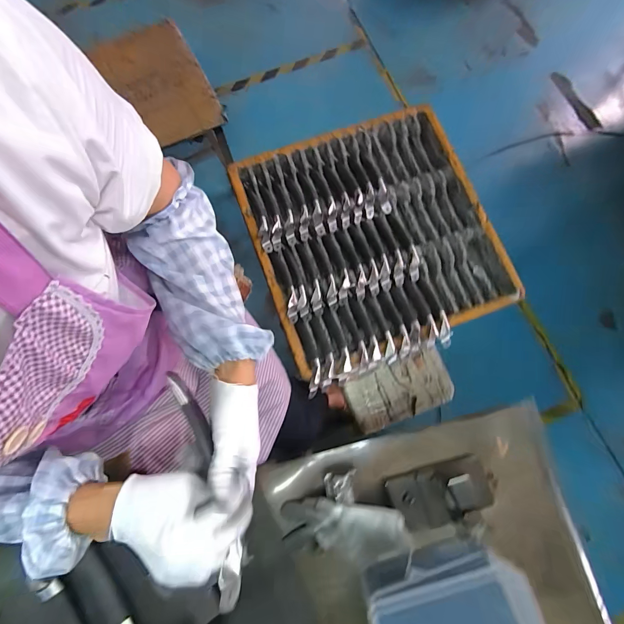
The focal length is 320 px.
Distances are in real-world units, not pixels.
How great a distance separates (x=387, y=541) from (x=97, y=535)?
305 millimetres

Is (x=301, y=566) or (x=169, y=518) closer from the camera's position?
(x=169, y=518)

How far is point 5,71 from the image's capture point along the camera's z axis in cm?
13.0

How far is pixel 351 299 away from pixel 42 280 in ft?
2.034

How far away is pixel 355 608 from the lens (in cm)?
42.2

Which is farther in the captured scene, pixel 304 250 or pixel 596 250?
pixel 596 250

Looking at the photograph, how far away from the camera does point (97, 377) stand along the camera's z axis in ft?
0.939

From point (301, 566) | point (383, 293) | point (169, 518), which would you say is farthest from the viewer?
point (383, 293)

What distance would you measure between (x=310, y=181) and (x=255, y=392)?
62.1cm

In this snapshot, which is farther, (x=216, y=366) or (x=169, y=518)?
(x=216, y=366)

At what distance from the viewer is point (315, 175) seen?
79.6 cm

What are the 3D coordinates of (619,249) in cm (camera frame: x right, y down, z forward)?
(130.8, -27.5, 146.2)

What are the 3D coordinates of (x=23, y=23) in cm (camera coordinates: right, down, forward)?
(-13.0, -13.0, 13.0)

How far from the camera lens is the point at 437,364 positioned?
2.968ft

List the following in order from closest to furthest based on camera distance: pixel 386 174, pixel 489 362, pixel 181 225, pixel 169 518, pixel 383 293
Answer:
pixel 169 518, pixel 181 225, pixel 383 293, pixel 386 174, pixel 489 362

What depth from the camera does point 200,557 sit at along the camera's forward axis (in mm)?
287

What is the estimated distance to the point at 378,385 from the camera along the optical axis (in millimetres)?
871

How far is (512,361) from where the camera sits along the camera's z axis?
1.372 m

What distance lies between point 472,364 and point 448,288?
2.414 ft

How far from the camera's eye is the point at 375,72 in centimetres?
155.3

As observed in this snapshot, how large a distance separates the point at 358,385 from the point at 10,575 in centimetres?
71.1

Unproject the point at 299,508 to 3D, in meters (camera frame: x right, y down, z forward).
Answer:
(-0.020, 0.253, 0.431)

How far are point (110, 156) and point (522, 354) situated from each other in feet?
5.082
